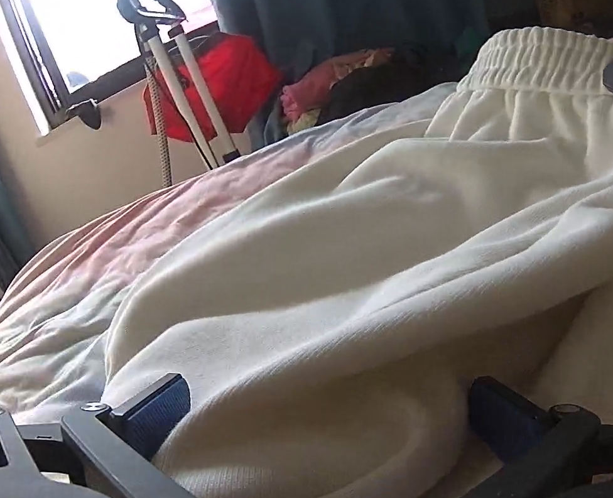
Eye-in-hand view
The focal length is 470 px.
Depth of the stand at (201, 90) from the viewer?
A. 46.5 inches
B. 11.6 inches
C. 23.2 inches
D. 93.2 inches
A.
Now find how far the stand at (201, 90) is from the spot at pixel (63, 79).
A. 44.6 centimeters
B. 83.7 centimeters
B.
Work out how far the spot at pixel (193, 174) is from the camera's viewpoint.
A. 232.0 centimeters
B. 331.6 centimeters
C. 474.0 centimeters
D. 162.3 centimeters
D.
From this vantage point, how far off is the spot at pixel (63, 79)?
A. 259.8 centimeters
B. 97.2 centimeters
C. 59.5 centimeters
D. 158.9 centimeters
D.
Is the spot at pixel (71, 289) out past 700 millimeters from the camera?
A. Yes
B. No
B.
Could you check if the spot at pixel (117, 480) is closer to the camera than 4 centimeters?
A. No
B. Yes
A.
